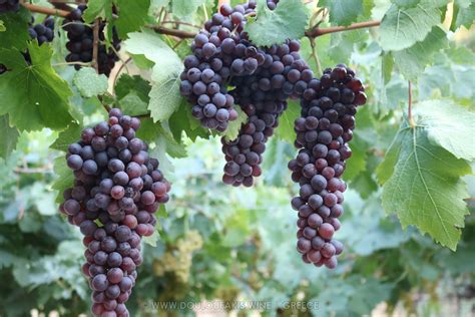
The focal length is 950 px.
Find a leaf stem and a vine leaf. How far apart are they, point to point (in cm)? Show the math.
Leaf stem: pixel (95, 45), depth ≈ 109.0 cm
Vine leaf: pixel (425, 186), depth ≈ 105.9 cm
Difference across the image ≈ 40.5 cm
Depth difference = 109.0 - 105.9 = 3.1 cm
Distance = √(difference across the image² + depth difference²) = √(40.5² + 3.1²) = 40.6 cm
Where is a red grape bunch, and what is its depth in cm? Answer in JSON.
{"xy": [323, 163], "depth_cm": 99.9}
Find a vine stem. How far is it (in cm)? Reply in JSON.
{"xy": [190, 33], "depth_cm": 110.7}
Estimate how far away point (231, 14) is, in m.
1.032
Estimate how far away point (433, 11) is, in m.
0.996
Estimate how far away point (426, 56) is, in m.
1.026
